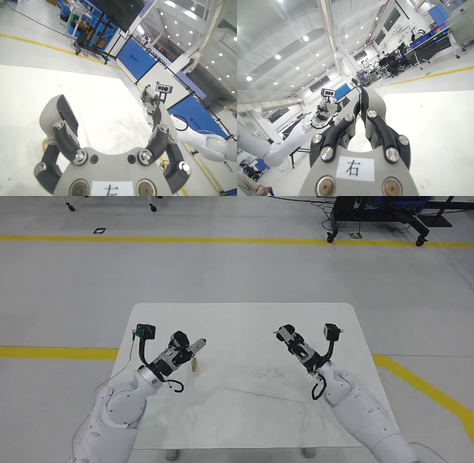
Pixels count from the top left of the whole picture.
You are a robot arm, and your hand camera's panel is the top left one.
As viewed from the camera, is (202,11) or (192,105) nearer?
(192,105)

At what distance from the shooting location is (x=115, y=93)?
0.620 metres

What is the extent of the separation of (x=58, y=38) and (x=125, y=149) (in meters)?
2.816

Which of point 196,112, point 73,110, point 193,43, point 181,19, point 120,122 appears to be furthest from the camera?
point 193,43

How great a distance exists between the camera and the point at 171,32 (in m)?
4.874

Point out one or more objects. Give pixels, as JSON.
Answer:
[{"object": "padlock", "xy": [44, 146]}]

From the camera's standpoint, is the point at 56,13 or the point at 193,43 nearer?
the point at 56,13

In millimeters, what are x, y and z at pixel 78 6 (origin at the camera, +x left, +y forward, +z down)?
(991, 2229, -2484)

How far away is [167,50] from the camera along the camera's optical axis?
544.7 cm

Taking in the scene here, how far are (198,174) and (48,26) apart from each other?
222.12 inches

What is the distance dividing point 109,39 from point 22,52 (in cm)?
240.2

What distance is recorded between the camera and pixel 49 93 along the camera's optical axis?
31.6 cm

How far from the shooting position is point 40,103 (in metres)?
0.277

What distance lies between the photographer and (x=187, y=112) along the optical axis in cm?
250.7

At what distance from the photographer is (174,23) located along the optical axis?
4214 mm

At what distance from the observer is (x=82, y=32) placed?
2048 mm

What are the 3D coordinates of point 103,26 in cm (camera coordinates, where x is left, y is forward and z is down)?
(33.9, 246.3, -204.6)

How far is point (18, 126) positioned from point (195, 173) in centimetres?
351.6
